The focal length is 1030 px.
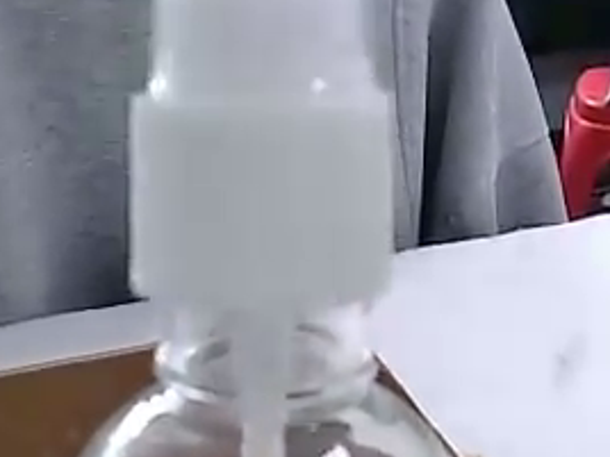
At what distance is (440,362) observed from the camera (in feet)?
1.77

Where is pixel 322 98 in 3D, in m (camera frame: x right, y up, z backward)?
(0.001, 0.011, -0.090)

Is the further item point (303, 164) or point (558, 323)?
point (558, 323)

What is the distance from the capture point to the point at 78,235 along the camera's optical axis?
55.1cm

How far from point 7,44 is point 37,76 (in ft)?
0.07

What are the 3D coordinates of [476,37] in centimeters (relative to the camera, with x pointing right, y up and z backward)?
(9.8, 10.9, -60.9)

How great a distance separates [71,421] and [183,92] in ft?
1.18

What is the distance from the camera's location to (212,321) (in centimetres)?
9.4

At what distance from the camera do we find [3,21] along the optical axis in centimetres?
49.1

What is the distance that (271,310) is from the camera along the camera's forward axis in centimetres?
9.1

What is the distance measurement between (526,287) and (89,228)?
0.824 feet

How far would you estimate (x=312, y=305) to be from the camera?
9.2cm

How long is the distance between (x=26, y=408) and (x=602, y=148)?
1.34m

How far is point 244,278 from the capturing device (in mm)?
89

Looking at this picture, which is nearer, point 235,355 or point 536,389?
point 235,355

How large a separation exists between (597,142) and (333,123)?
1.59 metres

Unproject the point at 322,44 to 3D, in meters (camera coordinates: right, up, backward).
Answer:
(0.001, 0.016, -0.090)

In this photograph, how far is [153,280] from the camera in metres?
0.09

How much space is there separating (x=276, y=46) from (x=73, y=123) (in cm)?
45.5

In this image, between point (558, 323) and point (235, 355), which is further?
point (558, 323)

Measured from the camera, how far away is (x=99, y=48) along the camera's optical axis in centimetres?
51.5
